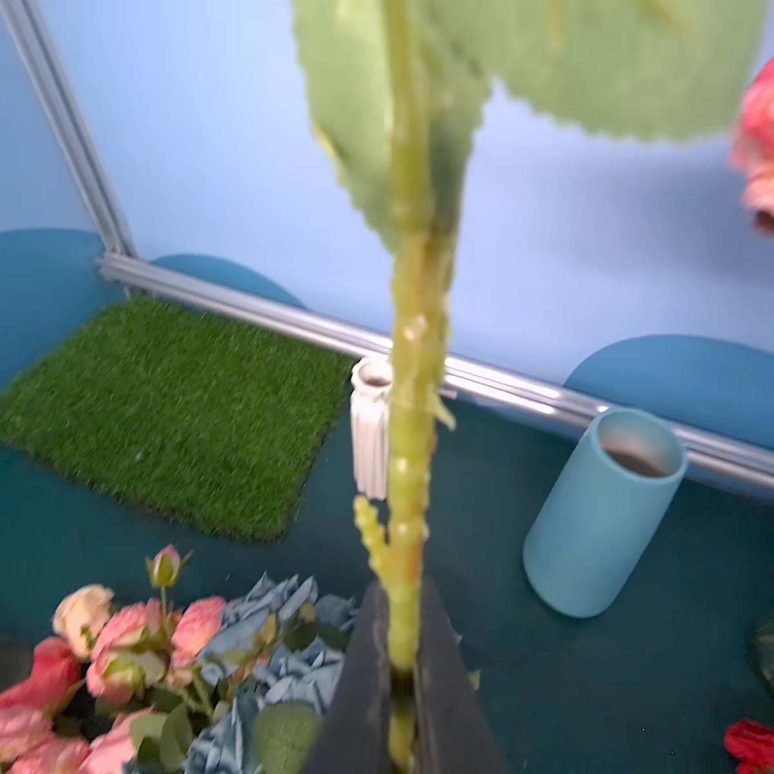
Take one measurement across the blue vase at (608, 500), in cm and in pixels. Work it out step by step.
Physical size ≈ 20.4 cm
Opposite edges: (549, 605), (655, 418)
Size in pixels = √((655 − 549)² + (605 − 418)²) = 215 px
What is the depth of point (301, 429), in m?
0.624
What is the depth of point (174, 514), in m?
0.529
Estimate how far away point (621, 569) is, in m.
0.392
